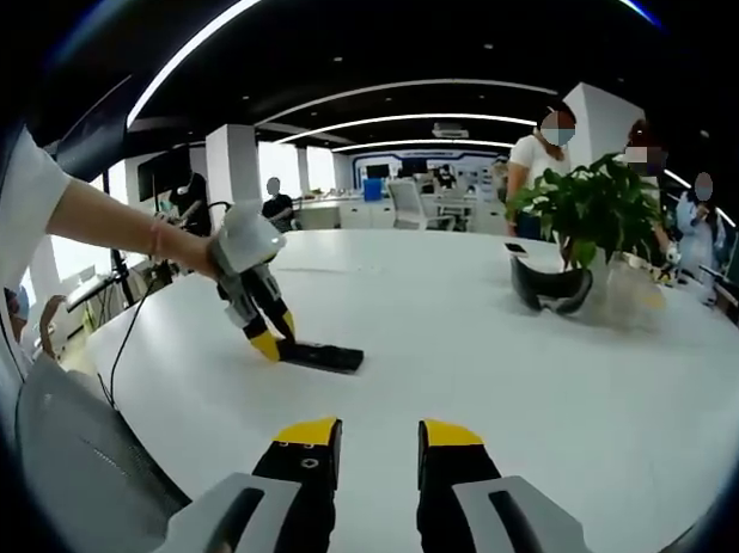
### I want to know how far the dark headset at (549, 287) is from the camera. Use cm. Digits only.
40.3

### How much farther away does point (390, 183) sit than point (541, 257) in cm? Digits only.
149.1

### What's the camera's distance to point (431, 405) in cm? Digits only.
23.3

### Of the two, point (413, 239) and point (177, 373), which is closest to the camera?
point (177, 373)

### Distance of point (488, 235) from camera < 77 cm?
No.

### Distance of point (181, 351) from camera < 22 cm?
No.

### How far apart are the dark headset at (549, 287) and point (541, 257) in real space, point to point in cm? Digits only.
37.7

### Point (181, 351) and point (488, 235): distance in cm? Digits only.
109.8

